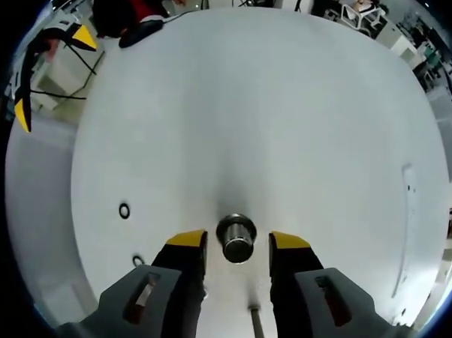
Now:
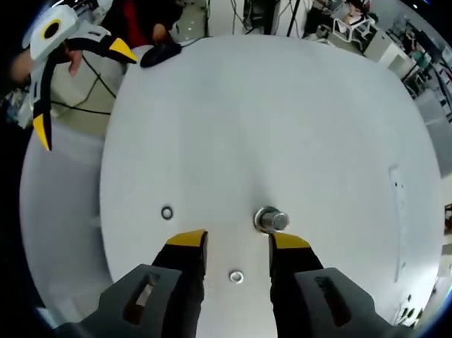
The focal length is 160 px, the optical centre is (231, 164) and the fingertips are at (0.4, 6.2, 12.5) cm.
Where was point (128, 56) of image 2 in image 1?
[87, 44]
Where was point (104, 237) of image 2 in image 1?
[75, 232]
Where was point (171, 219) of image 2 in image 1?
[128, 218]
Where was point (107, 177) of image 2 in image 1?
[79, 169]
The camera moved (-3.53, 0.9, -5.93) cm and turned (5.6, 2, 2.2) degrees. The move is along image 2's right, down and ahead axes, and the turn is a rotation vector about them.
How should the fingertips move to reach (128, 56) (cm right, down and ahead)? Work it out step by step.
Same point in image 1: (87, 44)
Lens distortion: too large to triangulate
Depth ≈ 13.4 cm
Right of the camera ≈ -13.0 cm
Down from the camera ≈ -13.7 cm
Offset = (right, down, depth) - fingertips = (-13.0, -13.7, 13.4) - (0.4, 6.2, 12.5) = (-13.4, -19.9, 0.9) cm
Is that point where the fingertips would close? no
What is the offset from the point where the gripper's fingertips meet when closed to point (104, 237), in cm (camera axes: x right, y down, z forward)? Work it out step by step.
Same point in image 1: (75, 232)
Lens distortion: too large to triangulate
Depth ≈ 18.1 cm
Right of the camera ≈ -21.0 cm
Down from the camera ≈ 12.1 cm
Offset = (right, down, depth) - fingertips = (-21.0, 12.1, 18.1) - (0.4, 6.2, 12.5) = (-21.4, 5.9, 5.6) cm
Is that point where the fingertips would close? no
